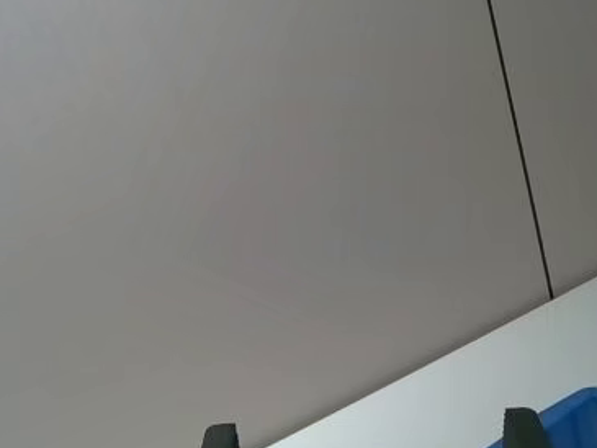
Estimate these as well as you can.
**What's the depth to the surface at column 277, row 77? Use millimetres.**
Roughly 530 millimetres

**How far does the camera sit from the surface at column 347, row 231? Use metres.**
Roughly 0.573 metres

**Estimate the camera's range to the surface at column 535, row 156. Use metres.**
Roughly 0.630 metres

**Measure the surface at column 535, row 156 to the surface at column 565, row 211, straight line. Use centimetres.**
Roughly 7.2 centimetres

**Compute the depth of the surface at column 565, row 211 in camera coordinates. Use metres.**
Roughly 0.654 metres

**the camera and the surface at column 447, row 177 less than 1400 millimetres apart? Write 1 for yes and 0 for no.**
1

